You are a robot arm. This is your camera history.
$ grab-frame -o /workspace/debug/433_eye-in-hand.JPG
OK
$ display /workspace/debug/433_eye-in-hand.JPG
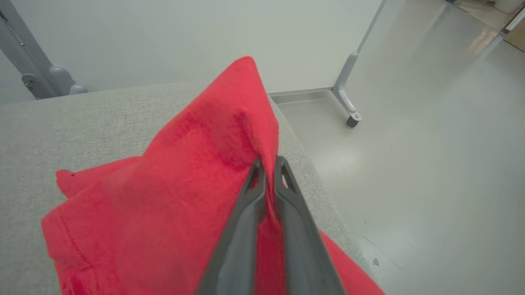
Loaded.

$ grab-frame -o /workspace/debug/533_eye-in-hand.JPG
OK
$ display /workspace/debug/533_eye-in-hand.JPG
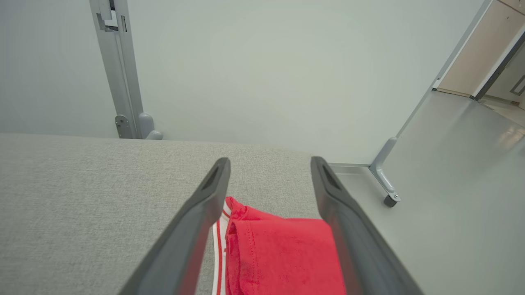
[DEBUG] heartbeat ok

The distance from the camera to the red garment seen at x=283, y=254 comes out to 0.202 metres.
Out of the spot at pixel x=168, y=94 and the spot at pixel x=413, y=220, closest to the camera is the spot at pixel x=168, y=94.
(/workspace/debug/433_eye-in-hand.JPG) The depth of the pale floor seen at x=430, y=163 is 0.804 metres.
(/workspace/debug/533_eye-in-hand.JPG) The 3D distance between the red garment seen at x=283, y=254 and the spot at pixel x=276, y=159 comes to 0.202 metres.
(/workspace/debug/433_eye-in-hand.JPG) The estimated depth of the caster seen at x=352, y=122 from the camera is 0.899 metres.
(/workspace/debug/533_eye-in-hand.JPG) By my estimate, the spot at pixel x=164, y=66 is 0.553 metres from the camera.
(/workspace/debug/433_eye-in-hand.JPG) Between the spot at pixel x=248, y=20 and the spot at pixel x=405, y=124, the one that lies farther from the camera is the spot at pixel x=405, y=124.
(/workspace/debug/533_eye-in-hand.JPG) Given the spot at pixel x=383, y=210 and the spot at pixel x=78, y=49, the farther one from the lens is the spot at pixel x=383, y=210.
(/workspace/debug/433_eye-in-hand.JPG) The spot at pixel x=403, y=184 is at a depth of 0.720 metres.
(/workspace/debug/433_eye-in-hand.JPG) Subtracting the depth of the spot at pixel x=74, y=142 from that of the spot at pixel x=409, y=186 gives 0.476 metres.
